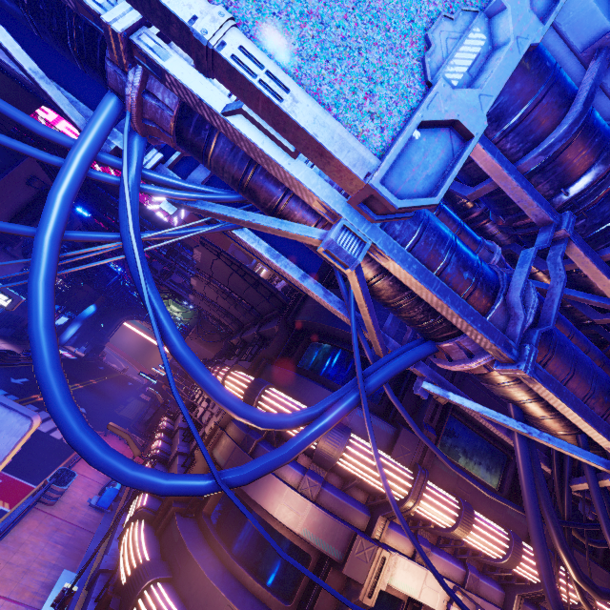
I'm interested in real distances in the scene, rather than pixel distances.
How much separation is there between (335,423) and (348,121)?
10.1 feet

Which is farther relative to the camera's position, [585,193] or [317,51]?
[585,193]

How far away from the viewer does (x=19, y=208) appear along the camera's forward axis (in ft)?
55.4

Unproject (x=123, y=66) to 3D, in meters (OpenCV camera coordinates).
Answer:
(-1.54, -2.03, 2.59)

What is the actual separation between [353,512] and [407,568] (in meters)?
1.79

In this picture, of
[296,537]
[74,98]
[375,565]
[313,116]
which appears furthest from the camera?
[296,537]

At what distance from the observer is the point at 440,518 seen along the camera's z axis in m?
7.10

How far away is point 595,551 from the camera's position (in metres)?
10.5

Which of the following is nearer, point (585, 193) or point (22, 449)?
point (585, 193)

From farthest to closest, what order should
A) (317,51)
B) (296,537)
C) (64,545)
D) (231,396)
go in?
(64,545), (296,537), (231,396), (317,51)

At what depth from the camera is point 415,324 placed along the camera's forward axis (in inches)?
167

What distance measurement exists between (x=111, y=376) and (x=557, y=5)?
207ft

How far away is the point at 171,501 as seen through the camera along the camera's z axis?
28.5 ft

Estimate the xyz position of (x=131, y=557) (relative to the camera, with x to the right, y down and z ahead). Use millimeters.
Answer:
(-4090, 5928, 7172)

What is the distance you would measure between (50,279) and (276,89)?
262 centimetres

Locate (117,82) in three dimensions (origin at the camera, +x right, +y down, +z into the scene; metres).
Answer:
(-1.90, -2.26, 3.10)

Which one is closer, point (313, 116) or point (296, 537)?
point (313, 116)

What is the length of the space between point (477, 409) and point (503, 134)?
4035mm

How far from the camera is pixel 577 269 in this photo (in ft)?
16.7

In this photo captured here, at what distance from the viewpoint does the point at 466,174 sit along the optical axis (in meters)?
4.79

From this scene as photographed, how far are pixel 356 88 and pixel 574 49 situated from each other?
4.41m

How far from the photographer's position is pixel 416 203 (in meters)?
2.22

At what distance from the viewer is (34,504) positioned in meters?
13.9
